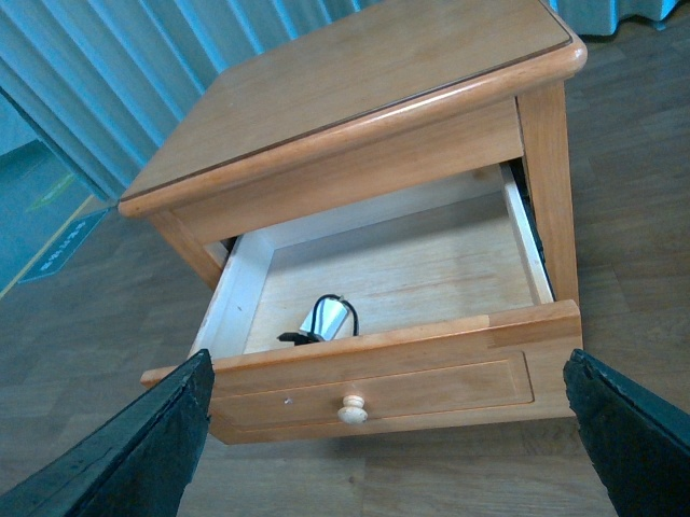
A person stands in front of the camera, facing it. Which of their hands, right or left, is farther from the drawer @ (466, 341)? right
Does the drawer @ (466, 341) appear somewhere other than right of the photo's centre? no
